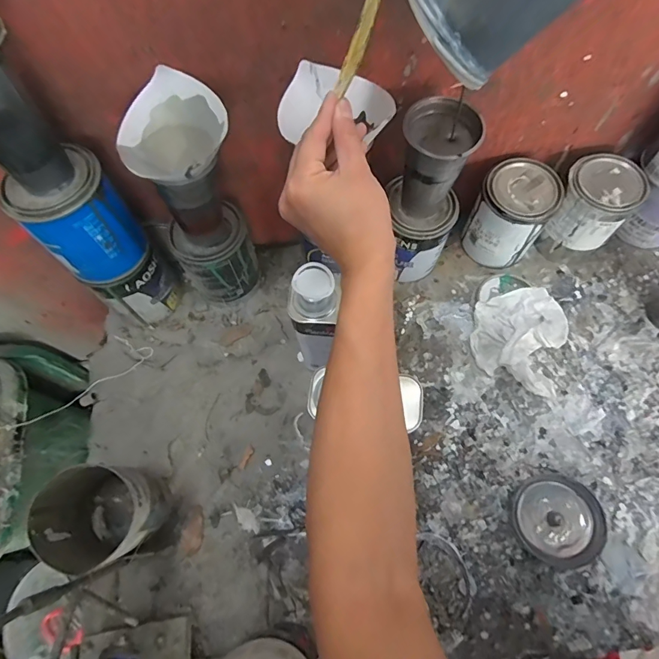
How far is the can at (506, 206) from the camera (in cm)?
63.3
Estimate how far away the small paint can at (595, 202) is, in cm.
61.4
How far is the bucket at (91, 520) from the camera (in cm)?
47.7
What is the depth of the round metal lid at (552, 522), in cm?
51.6
